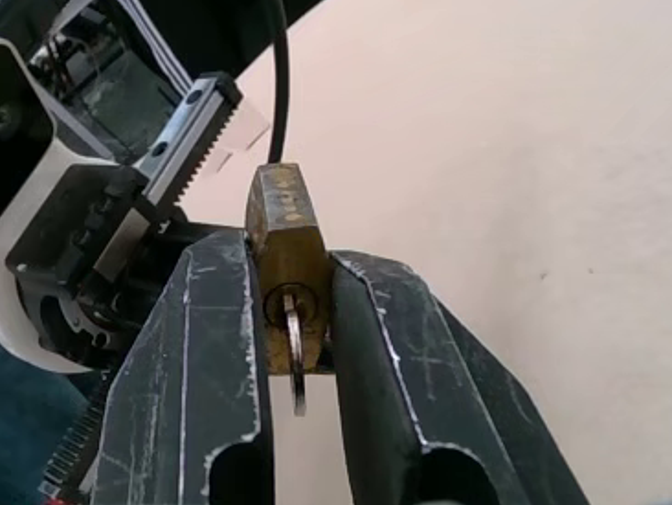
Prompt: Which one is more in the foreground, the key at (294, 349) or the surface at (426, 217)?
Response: Closer: the key at (294, 349)

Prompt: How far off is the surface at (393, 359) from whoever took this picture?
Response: Roughly 7.0 cm from the viewpoint.

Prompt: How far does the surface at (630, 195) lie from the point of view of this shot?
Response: 29.2 cm or so.

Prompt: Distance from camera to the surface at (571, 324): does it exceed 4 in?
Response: yes

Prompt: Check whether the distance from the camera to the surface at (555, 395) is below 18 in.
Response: yes

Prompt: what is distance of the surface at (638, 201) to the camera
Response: Roughly 28.8 cm from the viewpoint.

